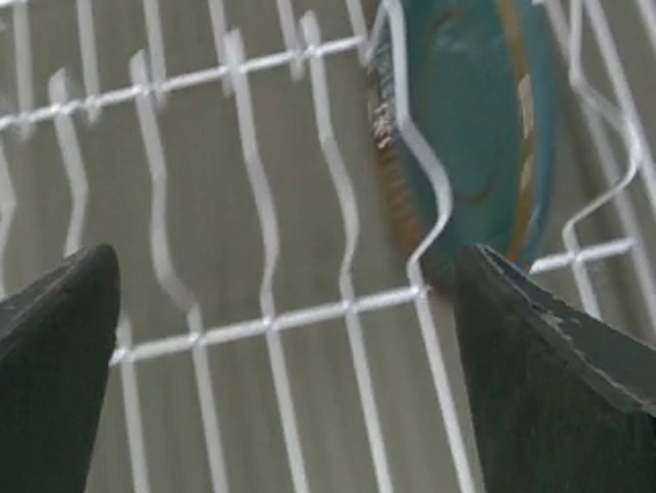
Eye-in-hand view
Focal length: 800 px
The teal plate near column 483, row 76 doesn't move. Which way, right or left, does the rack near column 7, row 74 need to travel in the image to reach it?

right

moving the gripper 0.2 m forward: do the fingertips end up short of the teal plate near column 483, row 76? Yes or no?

no

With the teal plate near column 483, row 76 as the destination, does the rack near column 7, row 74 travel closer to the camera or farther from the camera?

closer

